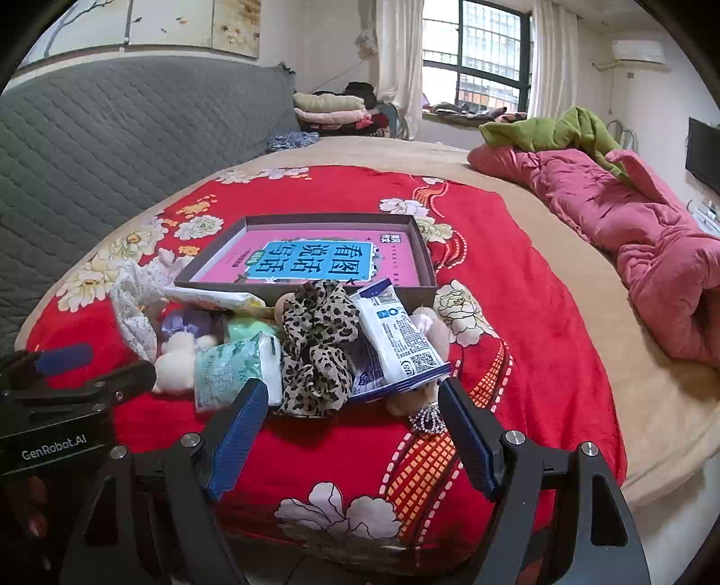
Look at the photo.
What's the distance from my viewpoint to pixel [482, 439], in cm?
7.4
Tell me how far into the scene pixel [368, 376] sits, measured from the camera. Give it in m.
0.193
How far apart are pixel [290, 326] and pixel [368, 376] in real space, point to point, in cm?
7.3
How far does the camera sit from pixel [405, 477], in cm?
16.6
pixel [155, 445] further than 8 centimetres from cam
Yes
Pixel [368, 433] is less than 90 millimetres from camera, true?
No
